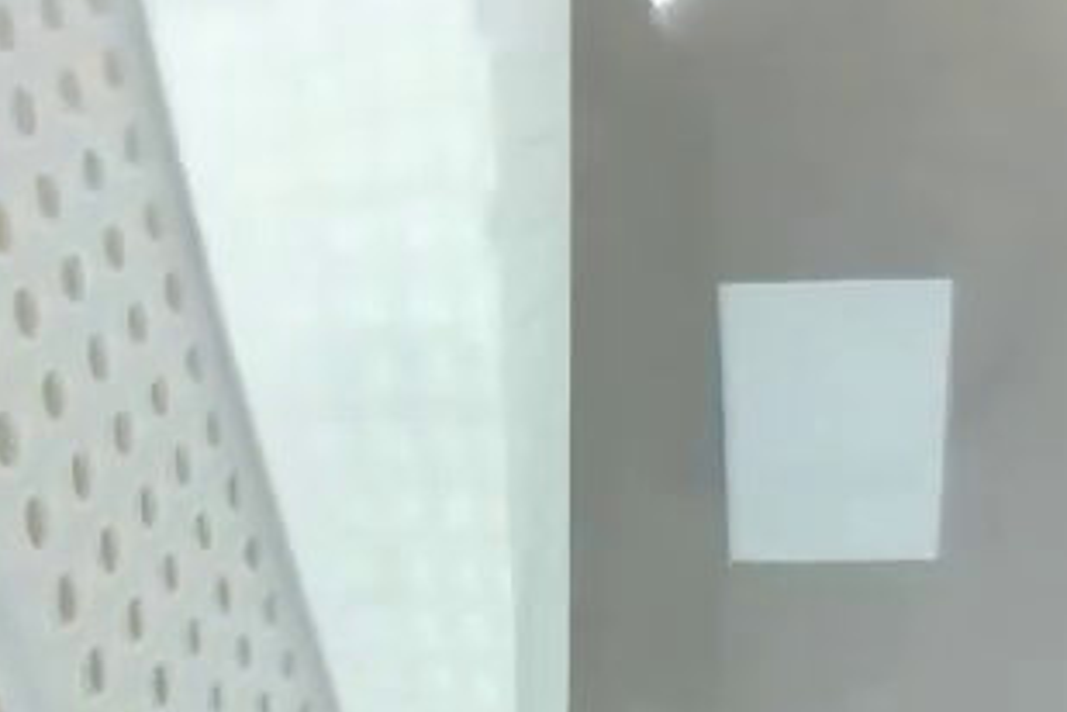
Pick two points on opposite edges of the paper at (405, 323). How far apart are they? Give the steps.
Physical span ≈ 5.7 cm
Edge pixels: (222, 323), (568, 323)
Span in the image = 568 - 222 = 346 px
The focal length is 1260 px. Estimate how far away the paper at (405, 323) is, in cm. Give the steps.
Depth = focal length · physical span / span in the image = 1260 · 5.7 / 346 = 20.8 cm
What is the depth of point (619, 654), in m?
0.22
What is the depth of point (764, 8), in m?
0.16
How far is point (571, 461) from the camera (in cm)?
20.5
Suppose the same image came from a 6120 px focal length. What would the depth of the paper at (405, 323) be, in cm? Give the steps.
Depth = focal length · physical span / span in the image = 6120 · 5.7 / 346 = 100.8 cm
